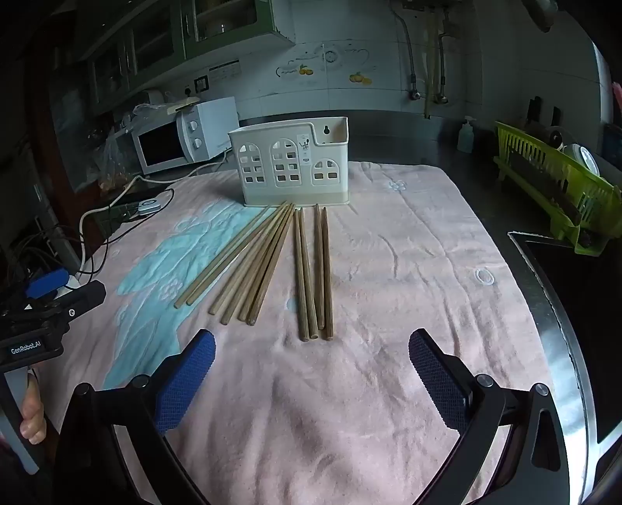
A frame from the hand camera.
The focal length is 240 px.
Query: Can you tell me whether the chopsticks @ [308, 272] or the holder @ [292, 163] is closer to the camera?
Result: chopsticks
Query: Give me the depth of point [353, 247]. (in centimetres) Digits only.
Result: 30.3
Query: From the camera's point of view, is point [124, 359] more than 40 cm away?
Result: No.
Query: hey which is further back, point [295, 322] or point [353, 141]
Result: point [353, 141]
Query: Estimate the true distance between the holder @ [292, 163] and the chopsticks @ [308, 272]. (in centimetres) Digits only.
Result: 19.2
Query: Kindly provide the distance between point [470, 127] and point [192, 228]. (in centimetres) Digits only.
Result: 103.4
